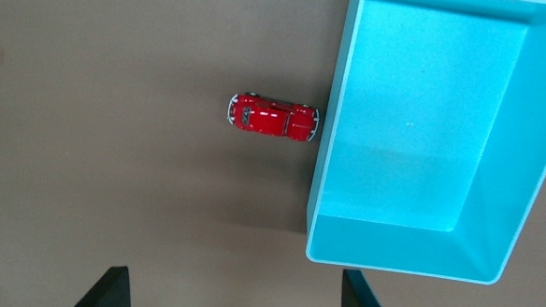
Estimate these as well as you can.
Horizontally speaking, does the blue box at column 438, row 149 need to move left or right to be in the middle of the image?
left
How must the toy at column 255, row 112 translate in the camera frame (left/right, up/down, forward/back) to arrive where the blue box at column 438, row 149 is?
9.7in to the right, 1.8in down, 1.8in forward
